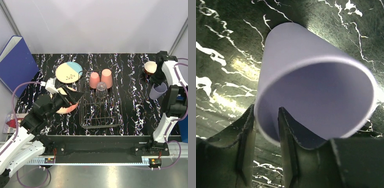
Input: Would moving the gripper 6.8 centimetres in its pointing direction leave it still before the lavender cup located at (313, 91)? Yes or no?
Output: no
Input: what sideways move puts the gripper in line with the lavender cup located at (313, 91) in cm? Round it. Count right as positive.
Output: +5
